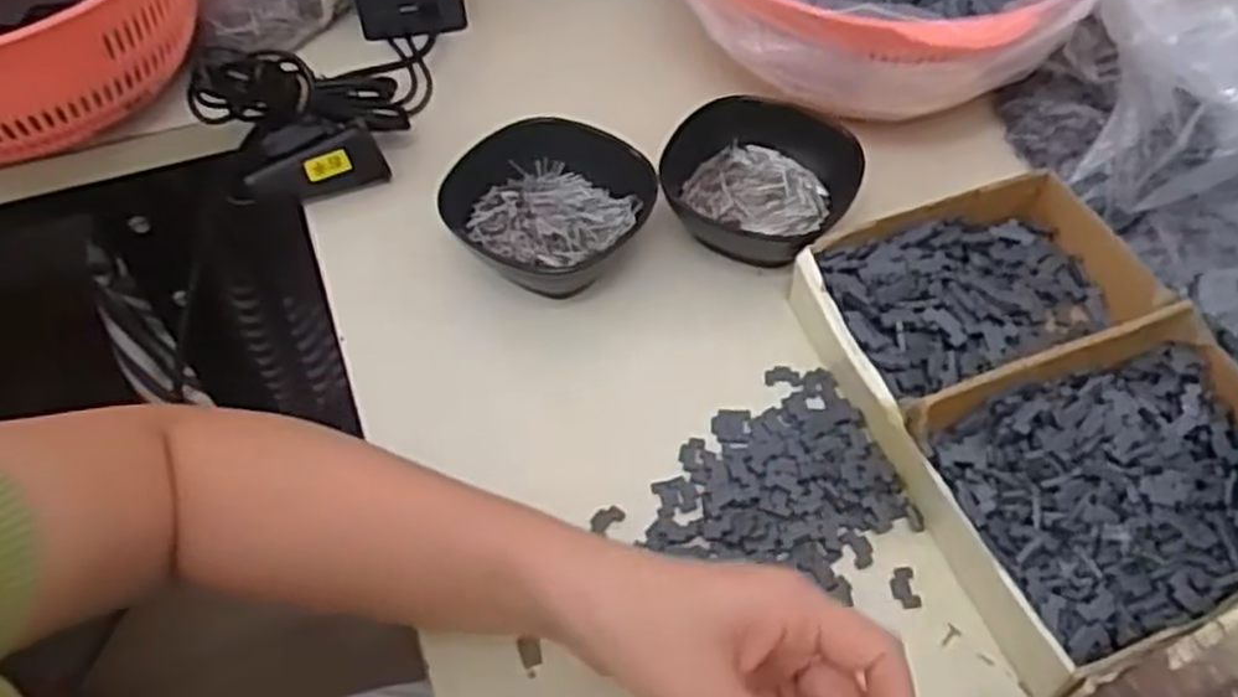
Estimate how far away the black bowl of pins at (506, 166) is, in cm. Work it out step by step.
Edges: (464, 153), (606, 270)
True size ≈ 10.5 cm
Size in pixels = √((606 − 464)² + (270 − 153)²) = 184 px
Focal length ≈ 950 px
Depth = focal length × true size / size in pixels = 950 × 10.5 / 184 = 54.2 cm
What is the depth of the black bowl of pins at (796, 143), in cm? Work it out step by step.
Edges: (658, 180), (863, 180)
True size ≈ 12.0 cm
Size in pixels = 863 − 658 = 205 px
Depth = focal length × true size / size in pixels = 950 × 12.0 / 205 = 55.6 cm
